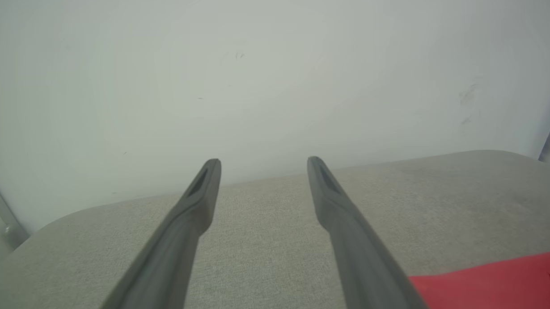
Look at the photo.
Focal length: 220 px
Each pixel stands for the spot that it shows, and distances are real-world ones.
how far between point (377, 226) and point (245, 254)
About 18.7 cm, straight-line.
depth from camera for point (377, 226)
I'd say 31.1 cm.
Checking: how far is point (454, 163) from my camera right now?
About 49.0 cm from the camera.
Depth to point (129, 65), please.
It's 48.6 cm away.
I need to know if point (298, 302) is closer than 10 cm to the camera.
nope
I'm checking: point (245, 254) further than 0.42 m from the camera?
nope
